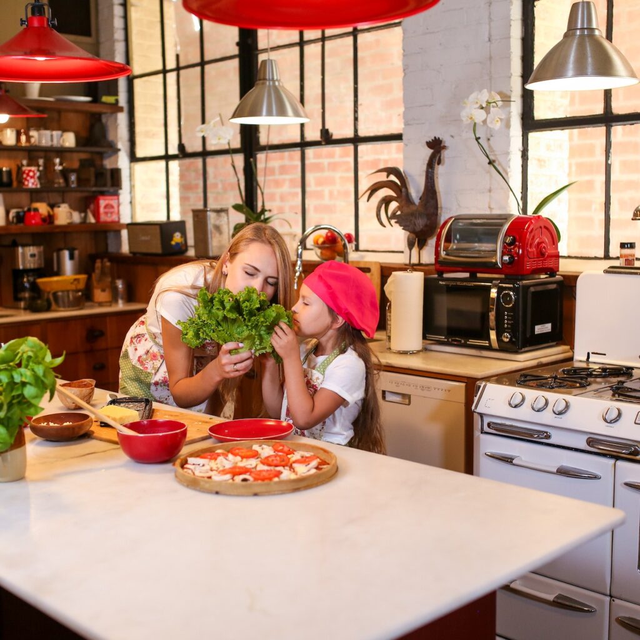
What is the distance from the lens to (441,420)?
3.17 metres

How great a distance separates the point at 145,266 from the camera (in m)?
5.73

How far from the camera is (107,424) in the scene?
2.28 metres

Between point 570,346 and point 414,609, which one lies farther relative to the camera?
point 570,346

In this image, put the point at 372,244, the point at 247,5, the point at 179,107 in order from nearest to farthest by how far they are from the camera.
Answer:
the point at 247,5
the point at 372,244
the point at 179,107

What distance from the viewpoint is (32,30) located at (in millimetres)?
2027

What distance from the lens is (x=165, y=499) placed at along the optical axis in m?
1.68

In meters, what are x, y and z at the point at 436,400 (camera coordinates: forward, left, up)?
(3.17, -0.44, -0.30)

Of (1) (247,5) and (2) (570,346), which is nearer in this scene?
(1) (247,5)

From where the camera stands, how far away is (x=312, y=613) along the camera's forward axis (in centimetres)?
117

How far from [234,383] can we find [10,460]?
971 mm

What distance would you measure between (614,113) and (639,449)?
1.65 m

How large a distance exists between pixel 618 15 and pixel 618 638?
7.93 feet

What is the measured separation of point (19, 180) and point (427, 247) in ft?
9.52

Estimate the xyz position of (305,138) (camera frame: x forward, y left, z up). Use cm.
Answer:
(486, 8, 104)

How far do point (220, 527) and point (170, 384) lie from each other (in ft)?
3.69

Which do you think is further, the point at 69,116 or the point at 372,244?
the point at 69,116

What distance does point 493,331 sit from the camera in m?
3.35

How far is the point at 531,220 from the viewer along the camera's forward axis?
330 centimetres

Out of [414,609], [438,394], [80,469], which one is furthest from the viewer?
[438,394]

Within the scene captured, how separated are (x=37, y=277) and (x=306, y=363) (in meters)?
3.45

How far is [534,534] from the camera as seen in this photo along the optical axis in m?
1.47

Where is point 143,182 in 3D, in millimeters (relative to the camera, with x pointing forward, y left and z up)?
(6035, 1259, 983)
